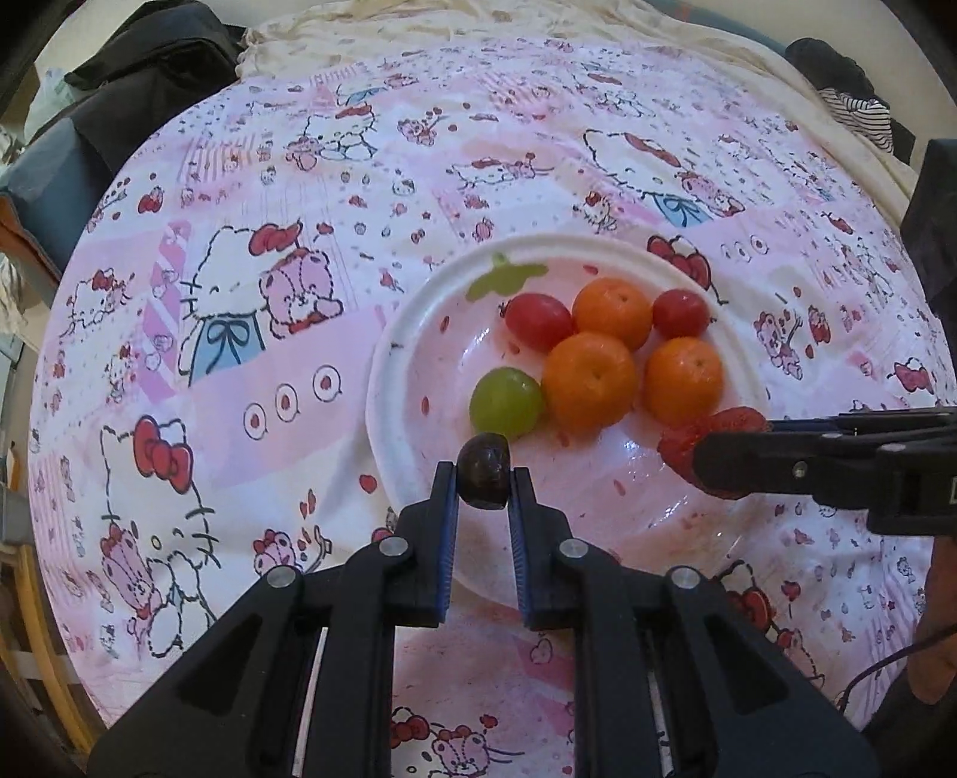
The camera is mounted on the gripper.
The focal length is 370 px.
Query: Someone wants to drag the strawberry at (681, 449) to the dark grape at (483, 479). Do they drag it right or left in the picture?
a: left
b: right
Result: a
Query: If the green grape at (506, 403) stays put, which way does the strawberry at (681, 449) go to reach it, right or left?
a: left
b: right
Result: a
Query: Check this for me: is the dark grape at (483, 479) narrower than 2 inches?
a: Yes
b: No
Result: a
